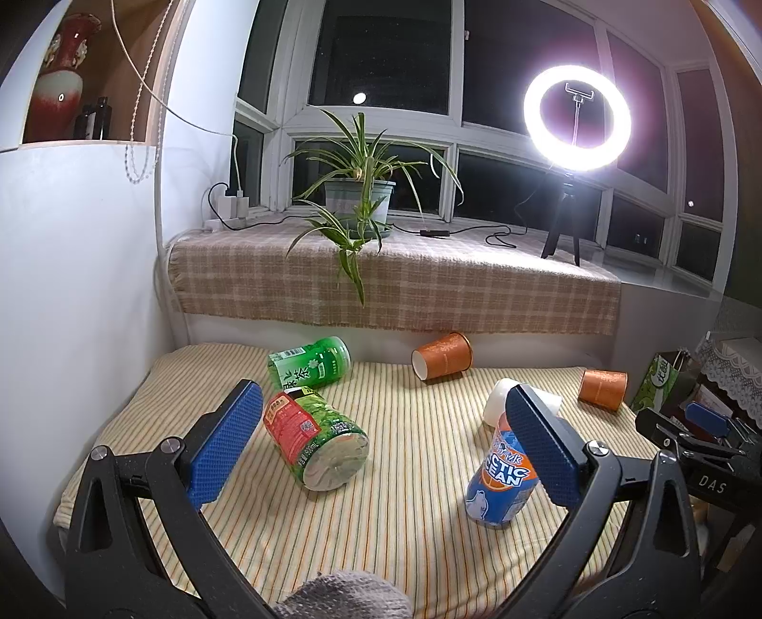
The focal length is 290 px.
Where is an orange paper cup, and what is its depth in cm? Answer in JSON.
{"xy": [448, 355], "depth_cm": 45.2}
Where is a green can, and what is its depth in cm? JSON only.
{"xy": [318, 364], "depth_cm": 40.9}
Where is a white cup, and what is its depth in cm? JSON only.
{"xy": [496, 403], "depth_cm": 34.3}
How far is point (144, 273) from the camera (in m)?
0.402
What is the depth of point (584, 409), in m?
0.391
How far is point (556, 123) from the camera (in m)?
0.489
